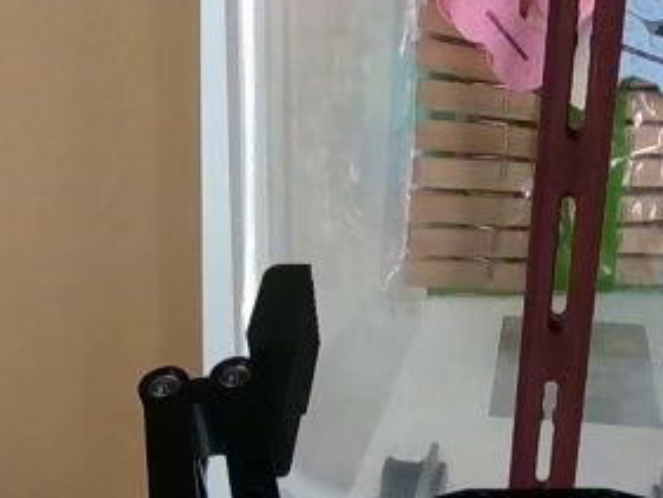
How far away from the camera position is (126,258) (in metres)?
0.515

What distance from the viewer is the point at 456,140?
0.370 meters

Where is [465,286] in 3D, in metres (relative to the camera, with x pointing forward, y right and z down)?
(0.388, 0.057, 0.016)

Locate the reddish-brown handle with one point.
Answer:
[579,55]

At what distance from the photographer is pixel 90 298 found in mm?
529

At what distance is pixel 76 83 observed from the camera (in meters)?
0.488

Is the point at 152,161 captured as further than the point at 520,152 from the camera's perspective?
Yes

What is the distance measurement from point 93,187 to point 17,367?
124 mm

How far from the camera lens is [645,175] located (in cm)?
37.5

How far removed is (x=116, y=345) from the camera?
535mm

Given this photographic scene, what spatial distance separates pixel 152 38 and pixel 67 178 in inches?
3.63

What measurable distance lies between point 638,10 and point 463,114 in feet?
0.260

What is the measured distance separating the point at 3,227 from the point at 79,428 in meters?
0.124

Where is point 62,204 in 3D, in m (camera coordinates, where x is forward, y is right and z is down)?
(0.514, -0.141, -0.025)

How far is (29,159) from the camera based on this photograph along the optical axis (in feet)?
1.674

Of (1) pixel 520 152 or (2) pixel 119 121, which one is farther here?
(2) pixel 119 121

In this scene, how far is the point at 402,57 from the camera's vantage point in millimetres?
385
